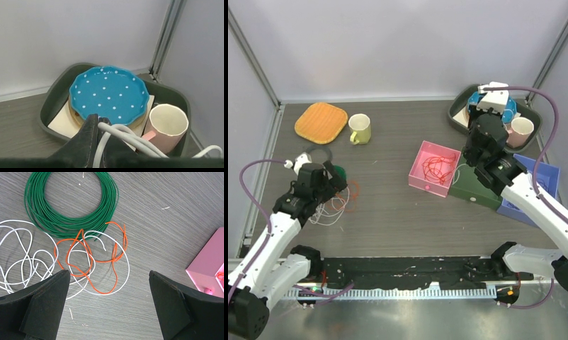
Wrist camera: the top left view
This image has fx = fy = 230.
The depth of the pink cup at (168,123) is 484mm.
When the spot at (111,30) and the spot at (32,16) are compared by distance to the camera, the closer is the spot at (32,16).
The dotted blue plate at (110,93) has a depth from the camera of 582mm.
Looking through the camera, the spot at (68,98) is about 603mm away.
